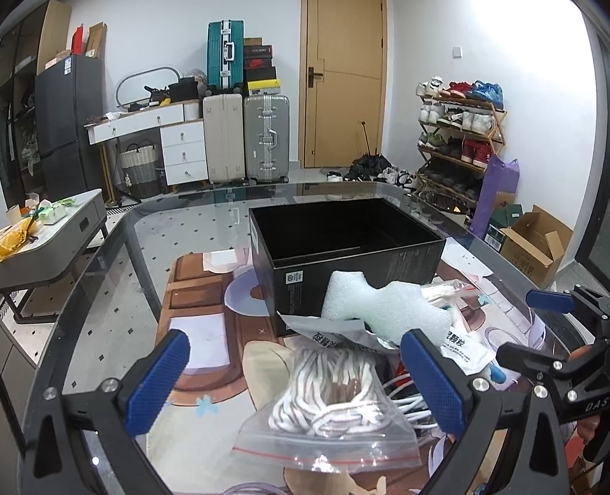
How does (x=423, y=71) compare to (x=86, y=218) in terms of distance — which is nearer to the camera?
(x=86, y=218)

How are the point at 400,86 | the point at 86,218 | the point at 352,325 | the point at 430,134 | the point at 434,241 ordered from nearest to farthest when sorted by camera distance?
the point at 352,325
the point at 434,241
the point at 86,218
the point at 430,134
the point at 400,86

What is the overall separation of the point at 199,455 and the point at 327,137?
2.64m

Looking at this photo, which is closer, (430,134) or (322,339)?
(322,339)

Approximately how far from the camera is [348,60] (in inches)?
78.72

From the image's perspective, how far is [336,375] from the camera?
5.14 inches

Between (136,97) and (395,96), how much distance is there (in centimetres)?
253.3

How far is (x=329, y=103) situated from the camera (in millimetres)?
2221

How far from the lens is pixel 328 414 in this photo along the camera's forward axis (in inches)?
3.73

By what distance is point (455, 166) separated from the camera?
63.03 inches

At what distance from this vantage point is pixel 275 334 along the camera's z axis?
0.707ft

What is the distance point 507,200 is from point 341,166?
1.79m

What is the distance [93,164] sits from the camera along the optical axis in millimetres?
1473

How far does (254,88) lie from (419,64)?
1540 millimetres

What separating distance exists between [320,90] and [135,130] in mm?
1711

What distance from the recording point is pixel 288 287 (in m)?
0.19

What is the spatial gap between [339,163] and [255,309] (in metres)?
2.58

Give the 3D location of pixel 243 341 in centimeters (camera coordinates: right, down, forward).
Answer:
(-5.4, 8.2, 20.6)

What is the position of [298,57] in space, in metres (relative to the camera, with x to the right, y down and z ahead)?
(-0.047, -1.798, 1.888)

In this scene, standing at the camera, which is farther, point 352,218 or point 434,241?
point 352,218

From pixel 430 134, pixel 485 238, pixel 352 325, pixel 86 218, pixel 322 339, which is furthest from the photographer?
pixel 430 134

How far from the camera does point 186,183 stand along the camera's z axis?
1863 millimetres

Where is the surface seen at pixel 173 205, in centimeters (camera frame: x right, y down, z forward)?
(-30.7, -10.2, 53.0)
